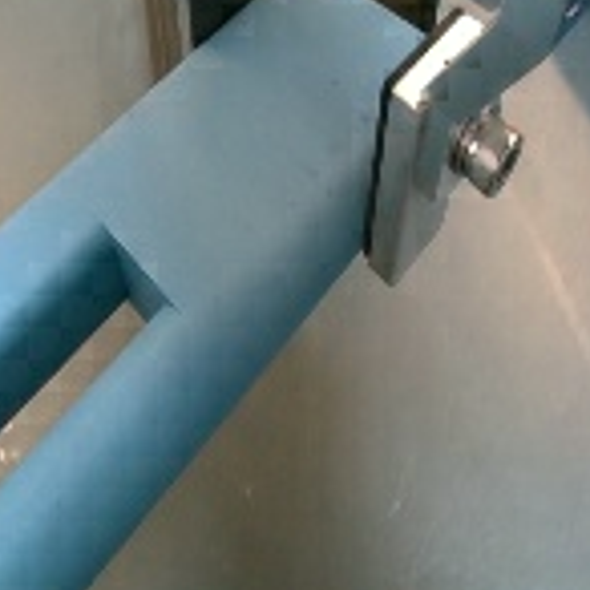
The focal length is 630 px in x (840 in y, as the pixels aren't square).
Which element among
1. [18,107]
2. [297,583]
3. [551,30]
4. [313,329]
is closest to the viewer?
[551,30]

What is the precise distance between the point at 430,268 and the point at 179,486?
105 mm

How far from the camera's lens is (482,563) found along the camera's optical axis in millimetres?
182

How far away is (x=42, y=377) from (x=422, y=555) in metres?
0.112

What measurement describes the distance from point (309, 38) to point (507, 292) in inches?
4.28

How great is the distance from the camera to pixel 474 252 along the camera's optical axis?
0.232 meters

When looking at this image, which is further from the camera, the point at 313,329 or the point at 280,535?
the point at 313,329

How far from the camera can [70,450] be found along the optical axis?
0.365 feet

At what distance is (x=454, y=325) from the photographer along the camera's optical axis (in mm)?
218

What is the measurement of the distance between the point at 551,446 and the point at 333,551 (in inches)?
2.85

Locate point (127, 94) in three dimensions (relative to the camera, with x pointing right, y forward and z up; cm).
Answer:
(-7.4, 27.5, 6.7)

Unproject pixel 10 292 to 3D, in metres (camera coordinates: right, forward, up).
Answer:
(-0.057, 0.123, 0.000)

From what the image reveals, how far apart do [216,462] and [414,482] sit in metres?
0.060

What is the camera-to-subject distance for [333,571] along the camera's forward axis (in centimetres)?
18.1

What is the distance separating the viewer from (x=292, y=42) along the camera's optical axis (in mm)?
156

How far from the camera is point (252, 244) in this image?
0.129m

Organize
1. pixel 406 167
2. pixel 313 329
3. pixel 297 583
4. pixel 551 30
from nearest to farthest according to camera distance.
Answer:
pixel 551 30
pixel 406 167
pixel 297 583
pixel 313 329

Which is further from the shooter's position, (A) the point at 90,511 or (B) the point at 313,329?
(B) the point at 313,329

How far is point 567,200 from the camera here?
0.244 meters

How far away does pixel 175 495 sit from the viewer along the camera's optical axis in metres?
0.191

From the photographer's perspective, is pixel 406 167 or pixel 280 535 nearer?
pixel 406 167

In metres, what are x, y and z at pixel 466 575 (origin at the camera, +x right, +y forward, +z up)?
(0.048, 0.180, -0.059)

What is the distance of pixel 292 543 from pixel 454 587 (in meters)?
0.046
